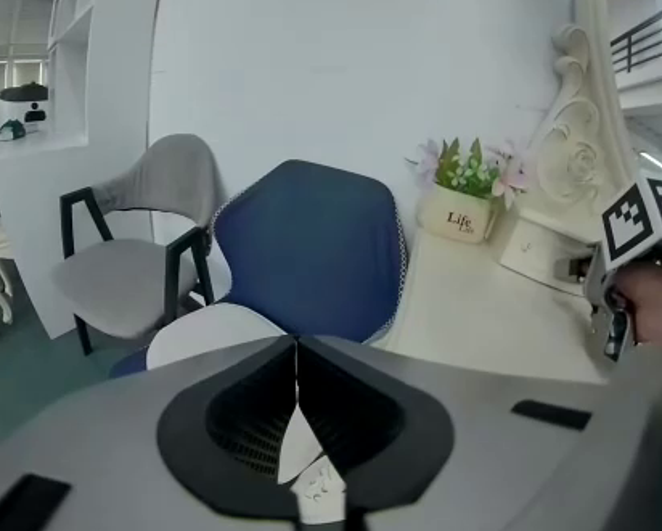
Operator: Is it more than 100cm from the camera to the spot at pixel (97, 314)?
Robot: No.
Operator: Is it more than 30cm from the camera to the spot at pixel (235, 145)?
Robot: Yes.
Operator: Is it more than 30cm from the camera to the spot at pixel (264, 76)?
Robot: Yes.
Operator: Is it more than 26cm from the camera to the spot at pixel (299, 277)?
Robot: Yes.
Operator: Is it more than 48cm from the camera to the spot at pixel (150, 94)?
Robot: Yes.
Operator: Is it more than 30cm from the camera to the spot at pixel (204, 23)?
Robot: Yes.
